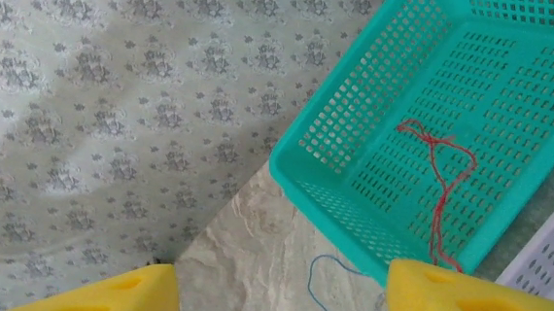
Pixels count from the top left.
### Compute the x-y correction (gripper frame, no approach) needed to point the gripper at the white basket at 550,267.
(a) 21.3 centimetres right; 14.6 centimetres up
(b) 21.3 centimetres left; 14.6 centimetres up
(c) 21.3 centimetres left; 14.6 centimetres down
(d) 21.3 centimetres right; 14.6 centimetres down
d

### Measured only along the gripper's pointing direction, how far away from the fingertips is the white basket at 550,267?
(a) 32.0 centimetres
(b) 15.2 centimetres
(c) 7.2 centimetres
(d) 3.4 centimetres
b

